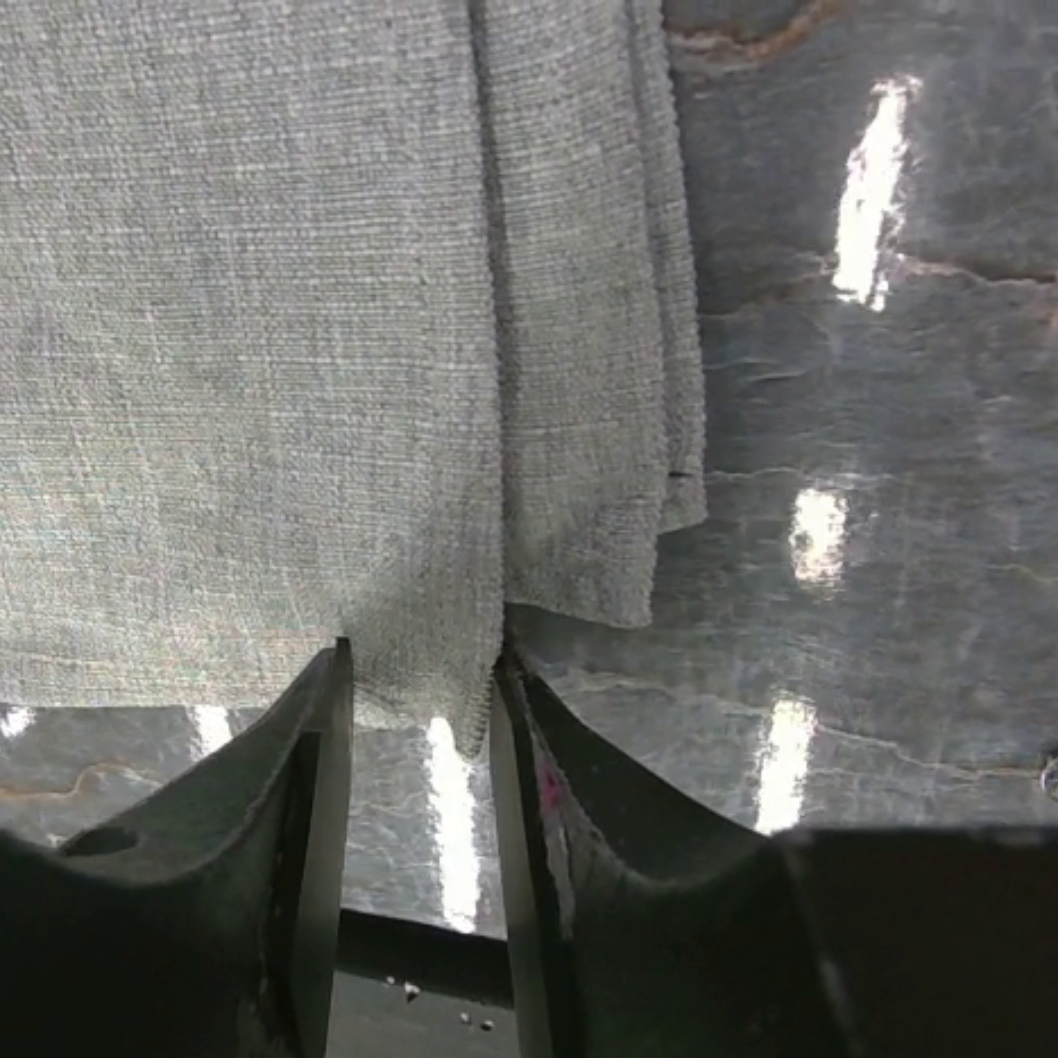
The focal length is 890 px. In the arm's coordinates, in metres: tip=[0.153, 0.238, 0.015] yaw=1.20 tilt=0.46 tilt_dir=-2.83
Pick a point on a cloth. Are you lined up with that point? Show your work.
Cloth: at (171, 345)
Spot straight below the gripper: (419, 669)
Offset right in the picture ≈ -0.040 m
Offset up in the picture ≈ 0.052 m
Picture right, in the arm's axes = (cos(yaw), sin(yaw)) = (cos(1.20), sin(1.20)) = (0.362, 0.932)
Picture up, in the arm's axes = (-sin(yaw), cos(yaw)) = (-0.932, 0.362)
Move = offset right * picture right + offset up * picture up = -0.040 * (0.362, 0.932) + 0.052 * (-0.932, 0.362) = (-0.063, -0.018) m
Target = tip + move = (0.153, 0.238) + (-0.063, -0.018) = (0.090, 0.220) m
Length of the move = sqrt((-0.063)^2 + (-0.018)^2) = 0.066 m
Lined up (within 0.02 m)? 0.066 >= 0.02, so no
